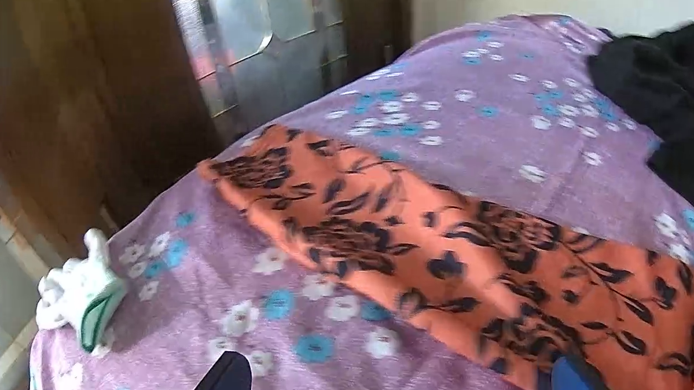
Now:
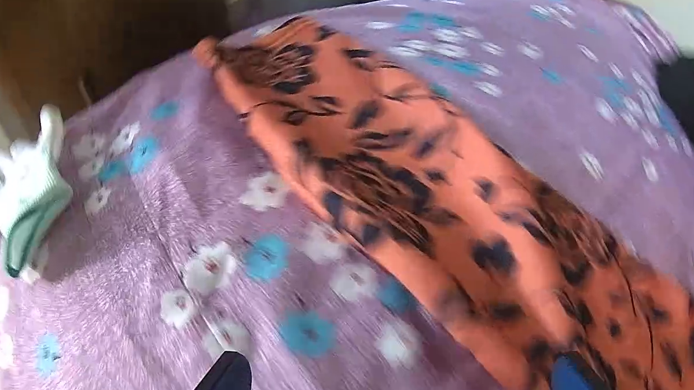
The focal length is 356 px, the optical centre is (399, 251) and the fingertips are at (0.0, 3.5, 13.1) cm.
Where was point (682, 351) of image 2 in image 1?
[650, 299]
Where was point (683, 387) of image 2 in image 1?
[658, 331]
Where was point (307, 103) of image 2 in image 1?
[288, 192]
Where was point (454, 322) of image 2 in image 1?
[419, 319]
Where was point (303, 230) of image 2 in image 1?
[301, 281]
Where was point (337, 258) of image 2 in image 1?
[328, 295]
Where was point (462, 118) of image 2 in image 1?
[403, 171]
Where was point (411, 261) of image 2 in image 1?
[378, 282]
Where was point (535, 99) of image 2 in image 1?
[473, 136]
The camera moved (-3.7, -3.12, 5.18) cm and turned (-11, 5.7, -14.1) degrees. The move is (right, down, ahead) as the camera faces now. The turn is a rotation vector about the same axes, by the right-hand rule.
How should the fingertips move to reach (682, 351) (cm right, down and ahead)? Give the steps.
Match in image 1: (650, 299)
Lens distortion: too large to triangulate
Depth by eye ≈ 17.1 cm
Right of the camera ≈ 18.6 cm
Down from the camera ≈ 6.5 cm
From the fingertips = (right, down, depth) - fingertips = (18.6, 6.5, 17.1) - (0.0, 3.5, 13.1) = (18.6, 3.0, 4.0) cm
Between the fingers? no
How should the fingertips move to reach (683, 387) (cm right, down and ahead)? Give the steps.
Match in image 1: (658, 331)
Lens distortion: too large to triangulate
Depth by eye ≈ 15.9 cm
Right of the camera ≈ 18.0 cm
Down from the camera ≈ 8.6 cm
From the fingertips = (right, down, depth) - fingertips = (18.0, 8.6, 15.9) - (0.0, 3.5, 13.1) = (18.0, 5.1, 2.8) cm
Between the fingers? no
